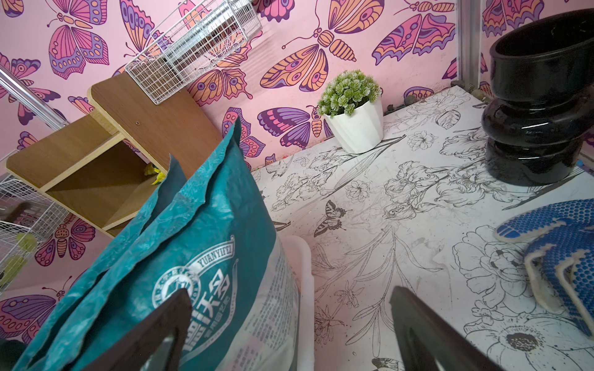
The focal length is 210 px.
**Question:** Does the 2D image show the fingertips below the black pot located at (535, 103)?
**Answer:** Yes.

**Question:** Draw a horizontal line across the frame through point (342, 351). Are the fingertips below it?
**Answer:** No.

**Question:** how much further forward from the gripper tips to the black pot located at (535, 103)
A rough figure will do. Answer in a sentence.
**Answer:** The forward offset of the black pot located at (535, 103) from the gripper's fingertips along the approach axis is 0.20 metres.

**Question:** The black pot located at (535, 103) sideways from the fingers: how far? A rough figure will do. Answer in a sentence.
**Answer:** The off-center distance of the black pot located at (535, 103) from the gripper centerline is 0.29 metres to the right.

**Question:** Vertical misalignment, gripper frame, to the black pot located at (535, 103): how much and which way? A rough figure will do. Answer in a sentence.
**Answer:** In the tool frame, the up-or-down offset from the tool line to the black pot located at (535, 103) is 0.06 metres up.

